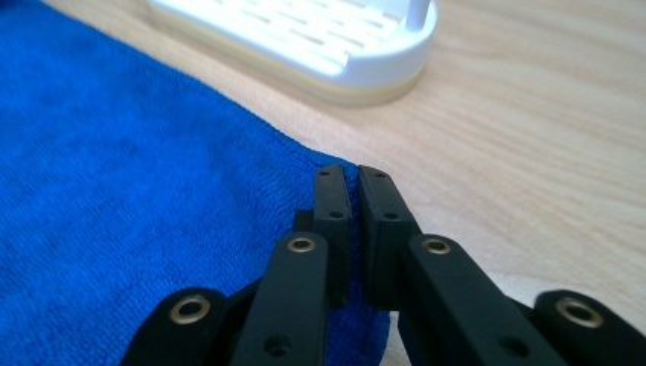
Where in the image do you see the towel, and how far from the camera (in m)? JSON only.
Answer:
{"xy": [137, 153], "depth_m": 0.119}

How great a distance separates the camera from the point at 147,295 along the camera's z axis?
0.09 m

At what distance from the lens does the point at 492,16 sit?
18.1cm

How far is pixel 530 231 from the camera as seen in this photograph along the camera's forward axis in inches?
4.53

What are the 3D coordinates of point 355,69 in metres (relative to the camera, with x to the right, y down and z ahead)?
(0.013, -0.044, 0.129)

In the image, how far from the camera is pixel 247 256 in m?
0.09

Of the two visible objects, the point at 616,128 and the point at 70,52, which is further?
the point at 70,52

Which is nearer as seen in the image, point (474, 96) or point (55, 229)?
point (55, 229)

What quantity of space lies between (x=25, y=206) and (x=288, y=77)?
0.11 meters

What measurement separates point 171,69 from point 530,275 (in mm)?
167

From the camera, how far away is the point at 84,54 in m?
0.16

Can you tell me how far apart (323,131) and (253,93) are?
4.0 centimetres

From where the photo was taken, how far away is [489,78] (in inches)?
6.11

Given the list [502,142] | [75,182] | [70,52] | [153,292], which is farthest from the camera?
[70,52]

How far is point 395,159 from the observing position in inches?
5.20

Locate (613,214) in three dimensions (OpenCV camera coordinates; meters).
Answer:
(0.104, 0.011, 0.118)

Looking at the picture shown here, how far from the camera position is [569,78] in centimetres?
15.4

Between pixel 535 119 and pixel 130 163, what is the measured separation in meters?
0.16
